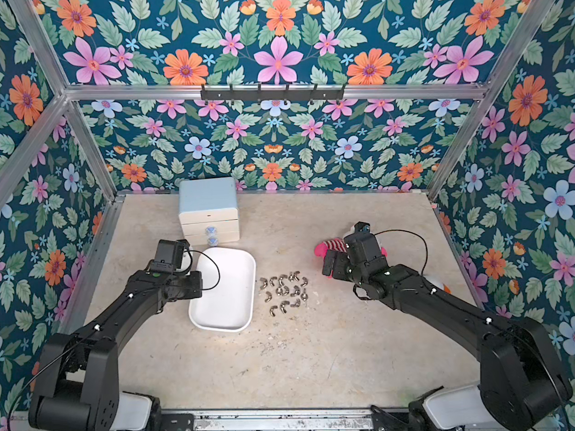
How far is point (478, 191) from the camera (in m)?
1.02
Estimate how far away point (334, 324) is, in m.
0.92
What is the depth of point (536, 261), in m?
0.82
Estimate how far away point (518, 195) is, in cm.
87.0
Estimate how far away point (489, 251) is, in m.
0.98
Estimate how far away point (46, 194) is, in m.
0.92
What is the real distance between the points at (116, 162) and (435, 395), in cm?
111.4
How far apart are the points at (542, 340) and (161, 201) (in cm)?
107.5
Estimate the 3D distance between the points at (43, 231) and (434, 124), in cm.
118.4
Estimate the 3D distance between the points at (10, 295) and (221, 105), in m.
0.74
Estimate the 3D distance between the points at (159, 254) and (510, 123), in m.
0.96
